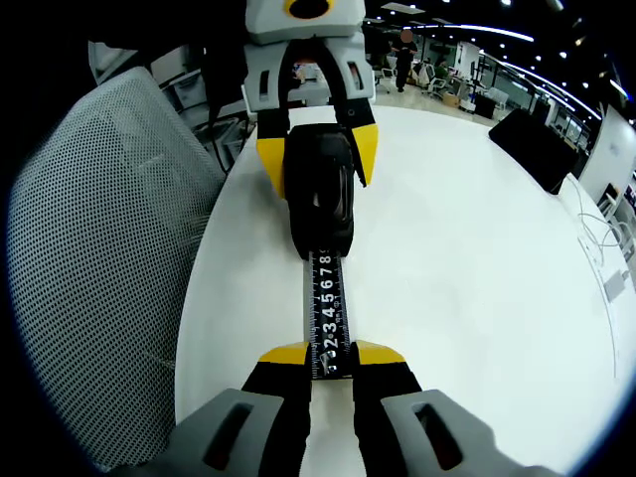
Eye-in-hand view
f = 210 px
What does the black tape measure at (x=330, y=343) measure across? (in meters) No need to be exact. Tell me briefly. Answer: The black tape measure at (x=330, y=343) is roughly 0.02 meters across.
